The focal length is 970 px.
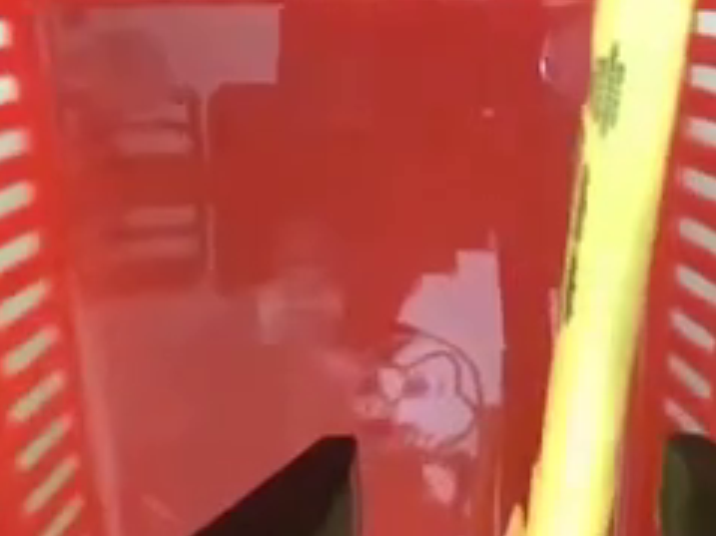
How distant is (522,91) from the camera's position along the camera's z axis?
13.5 cm

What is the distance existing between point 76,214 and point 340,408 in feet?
0.16

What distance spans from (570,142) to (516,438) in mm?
47

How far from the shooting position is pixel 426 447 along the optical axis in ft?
0.49

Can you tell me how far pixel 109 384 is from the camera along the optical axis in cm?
14.8

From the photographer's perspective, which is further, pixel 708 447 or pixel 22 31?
pixel 22 31

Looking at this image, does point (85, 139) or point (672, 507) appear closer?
point (672, 507)

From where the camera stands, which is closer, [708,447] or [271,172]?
[708,447]

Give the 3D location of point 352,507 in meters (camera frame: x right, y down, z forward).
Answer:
(0.000, 0.023, 0.094)

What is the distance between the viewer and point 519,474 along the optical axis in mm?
152

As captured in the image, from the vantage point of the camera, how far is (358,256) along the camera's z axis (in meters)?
0.14

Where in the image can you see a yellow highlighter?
(588,309)

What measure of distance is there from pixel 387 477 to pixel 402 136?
0.177 ft

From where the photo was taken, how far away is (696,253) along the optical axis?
0.420ft

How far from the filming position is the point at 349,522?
9.2 cm

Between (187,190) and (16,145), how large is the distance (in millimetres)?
23

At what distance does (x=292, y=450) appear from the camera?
151mm

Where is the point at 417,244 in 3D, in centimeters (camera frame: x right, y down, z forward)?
(0.9, -0.3, 14.2)
